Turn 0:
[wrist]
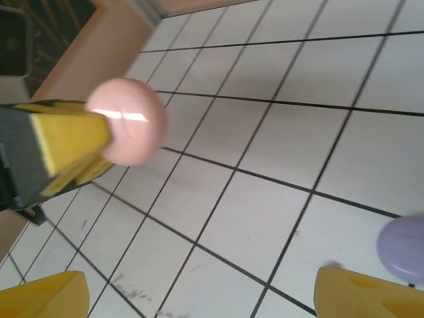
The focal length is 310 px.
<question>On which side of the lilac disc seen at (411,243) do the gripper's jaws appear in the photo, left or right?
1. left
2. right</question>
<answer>1. left</answer>
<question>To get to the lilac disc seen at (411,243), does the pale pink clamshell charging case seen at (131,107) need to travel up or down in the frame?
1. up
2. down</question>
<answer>2. down</answer>
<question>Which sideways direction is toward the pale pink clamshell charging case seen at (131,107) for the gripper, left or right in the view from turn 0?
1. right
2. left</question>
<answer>2. left</answer>
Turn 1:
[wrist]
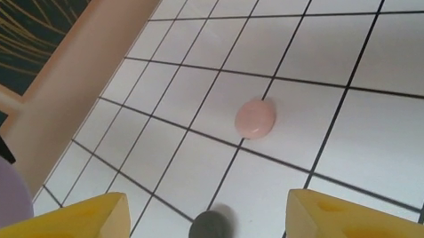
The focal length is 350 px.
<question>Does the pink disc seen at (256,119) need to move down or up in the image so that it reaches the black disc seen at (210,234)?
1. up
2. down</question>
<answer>2. down</answer>
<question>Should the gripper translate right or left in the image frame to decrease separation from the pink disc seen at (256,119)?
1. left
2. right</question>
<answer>2. right</answer>
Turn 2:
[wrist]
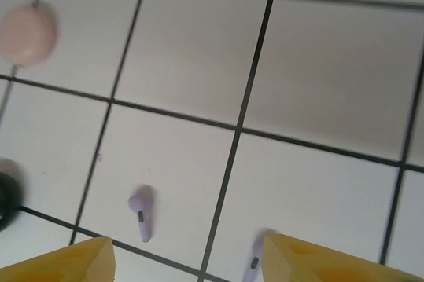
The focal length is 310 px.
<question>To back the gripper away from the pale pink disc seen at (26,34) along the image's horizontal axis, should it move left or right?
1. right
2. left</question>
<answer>1. right</answer>
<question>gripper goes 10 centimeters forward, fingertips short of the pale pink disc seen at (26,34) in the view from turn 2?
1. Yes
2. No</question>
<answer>1. Yes</answer>
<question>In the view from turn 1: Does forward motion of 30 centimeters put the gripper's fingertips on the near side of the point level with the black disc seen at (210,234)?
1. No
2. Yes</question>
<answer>1. No</answer>
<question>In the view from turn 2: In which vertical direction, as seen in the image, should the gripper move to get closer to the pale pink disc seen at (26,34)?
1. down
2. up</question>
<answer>2. up</answer>
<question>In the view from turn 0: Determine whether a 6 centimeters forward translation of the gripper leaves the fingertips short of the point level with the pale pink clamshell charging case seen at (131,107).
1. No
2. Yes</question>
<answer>2. Yes</answer>
